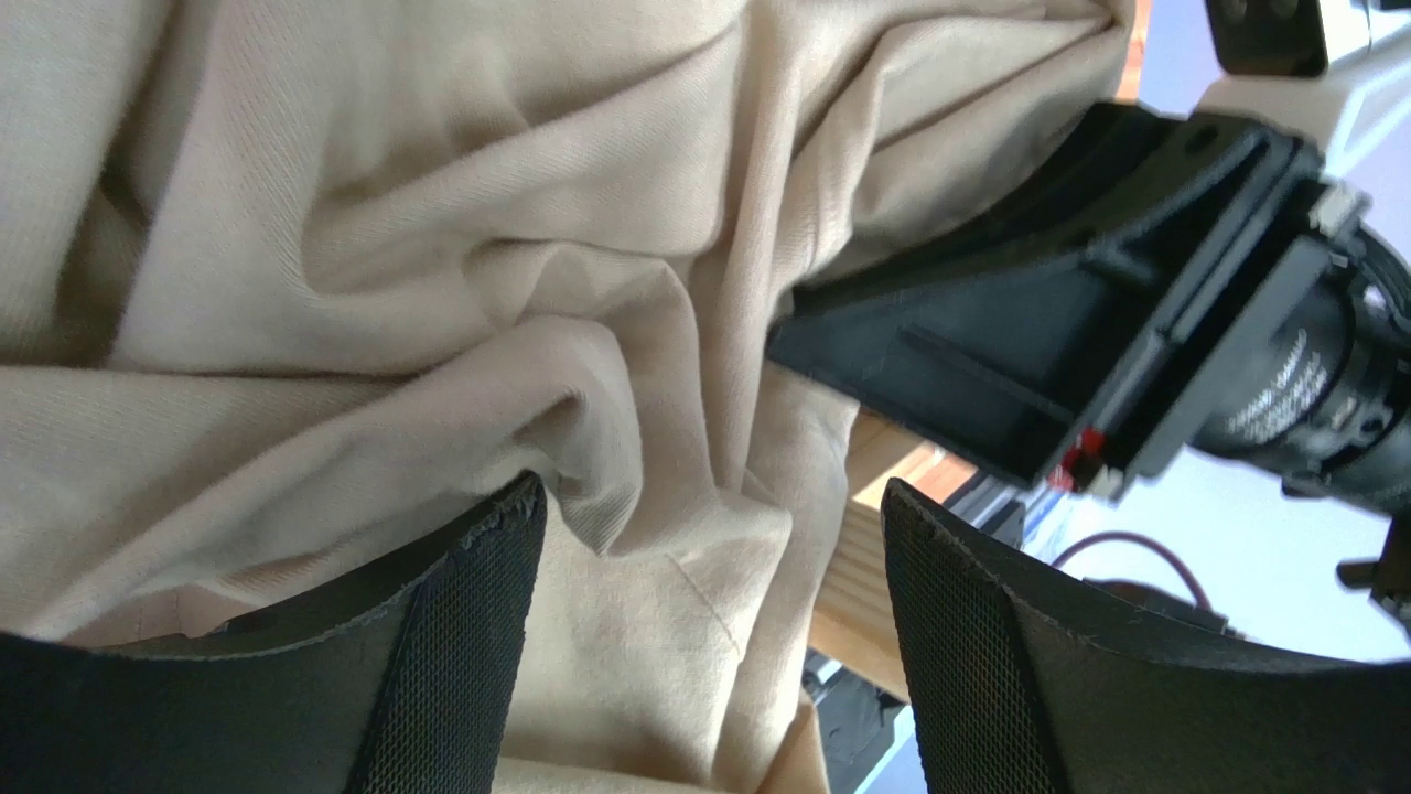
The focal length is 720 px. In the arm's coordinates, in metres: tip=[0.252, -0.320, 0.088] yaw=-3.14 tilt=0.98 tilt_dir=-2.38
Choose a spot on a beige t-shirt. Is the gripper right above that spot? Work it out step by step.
Beige t-shirt: at (413, 235)
Going straight down, the gripper lands at: (699, 490)
Gap right in the image ≈ -0.054 m
Gap up in the image ≈ 0.053 m
Image right, in the arm's axes = (cos(yaw), sin(yaw)) = (cos(-3.14), sin(-3.14)) = (-1.000, -0.002)
Image up, in the arm's axes = (-sin(yaw), cos(yaw)) = (0.002, -1.000)
Move = gap right × image right + gap up × image up = -0.054 × (-1.000, -0.002) + 0.053 × (0.002, -1.000) = (0.054, -0.053) m
Goal = tip + move = (0.252, -0.320) + (0.054, -0.053) = (0.306, -0.373) m
Length of the move = √(0.054² + (-0.053)²) = 0.076 m
Lined up (within 0.02 m)? 0.076 ≥ 0.02, so no
